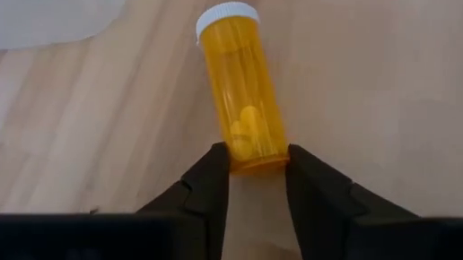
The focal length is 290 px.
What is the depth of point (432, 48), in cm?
12.2
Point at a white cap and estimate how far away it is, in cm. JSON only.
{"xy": [230, 9], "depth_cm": 11.3}
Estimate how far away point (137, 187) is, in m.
0.130
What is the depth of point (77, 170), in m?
0.139
